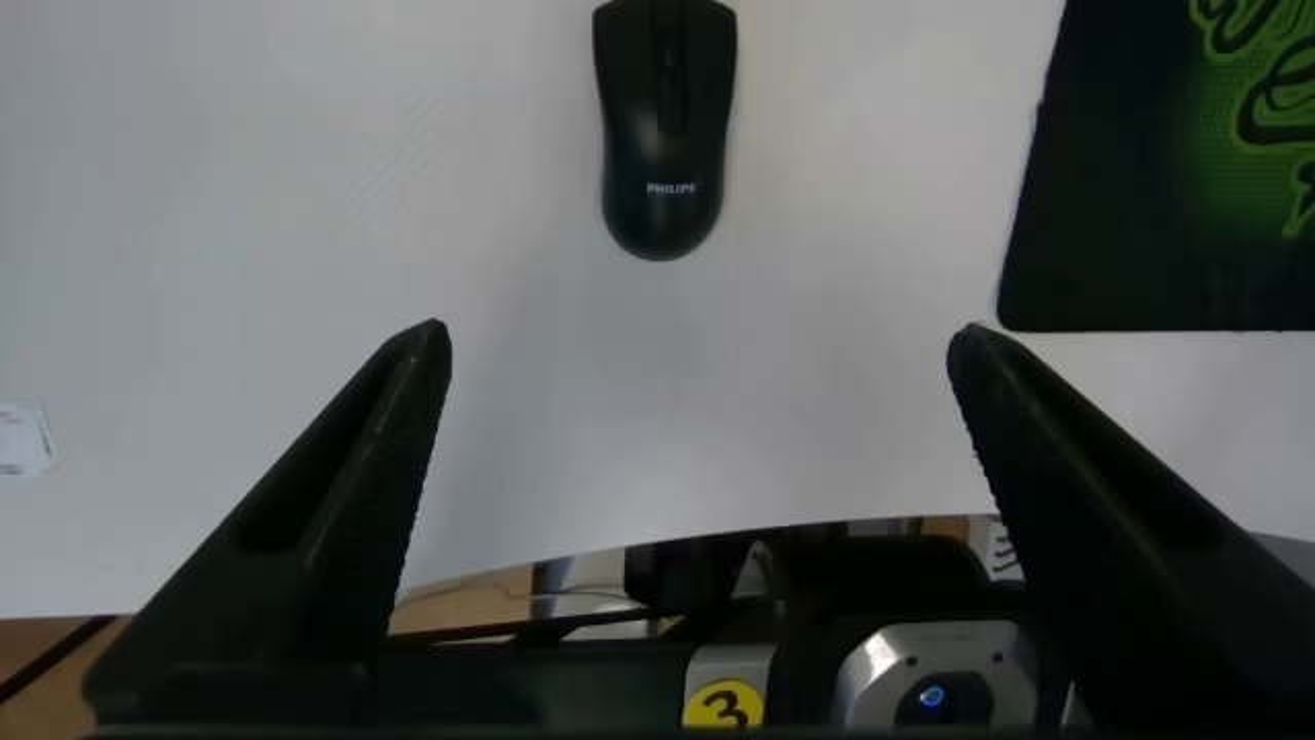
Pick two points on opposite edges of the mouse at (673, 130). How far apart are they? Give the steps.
True size ≈ 5.0 cm
Edge pixels: (605, 130), (726, 130)
Size in the image = 726 − 605 = 121 px
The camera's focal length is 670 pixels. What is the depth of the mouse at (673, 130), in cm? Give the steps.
Distance from the camera = focal length × true size ÷ size in the image = 670 × 5.0 ÷ 121 = 27.7 cm
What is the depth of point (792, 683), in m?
0.424
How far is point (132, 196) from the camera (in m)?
0.283
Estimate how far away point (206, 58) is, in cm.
26.8
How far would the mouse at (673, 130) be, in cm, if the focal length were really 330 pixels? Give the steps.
Distance from the camera = focal length × true size ÷ size in the image = 330 × 5.0 ÷ 121 = 13.6 cm
